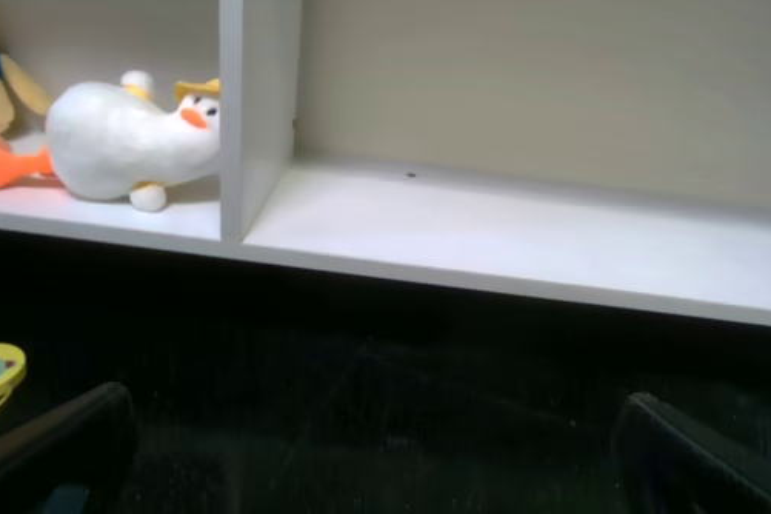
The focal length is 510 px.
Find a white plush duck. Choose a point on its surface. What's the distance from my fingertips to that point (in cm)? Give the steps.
Where the fingertips would meet: pixel (377, 396), depth ≈ 9.9 cm
White plush duck: pixel (126, 150), depth ≈ 32.1 cm
Forward = object depth - fingertip depth = 32.1 - 9.9 = 22.2 cm
Right of the fingertips ≈ -15.9 cm
Down from the fingertips ≈ -8.9 cm
Straight-line distance = sqrt(forward^2 + right^2 + down^2) = sqrt(22.2^2 + (-15.9)^2 + (-8.9)^2) = 28.7 cm
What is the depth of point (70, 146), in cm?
32.2
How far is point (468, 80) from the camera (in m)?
0.453
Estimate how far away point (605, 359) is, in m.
0.399
